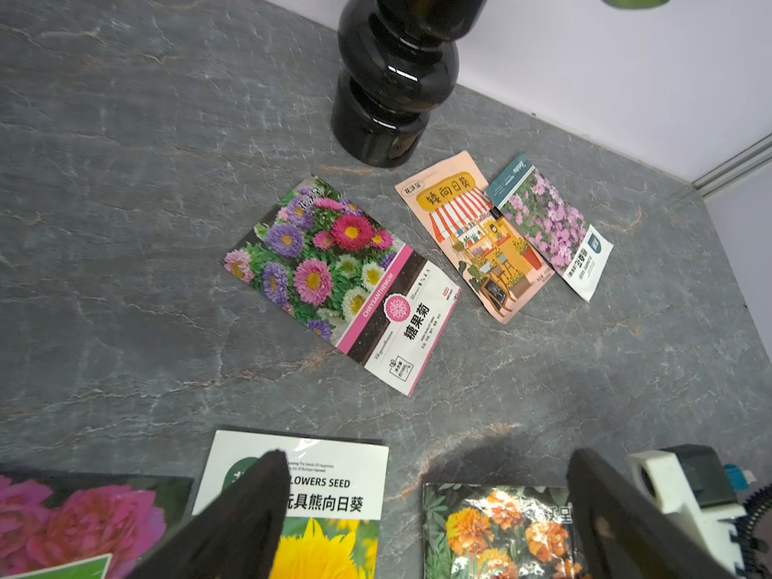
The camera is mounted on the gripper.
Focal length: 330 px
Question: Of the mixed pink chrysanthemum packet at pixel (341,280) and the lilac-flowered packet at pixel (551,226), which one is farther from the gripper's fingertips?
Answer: The lilac-flowered packet.

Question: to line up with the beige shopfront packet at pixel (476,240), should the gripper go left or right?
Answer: Right.

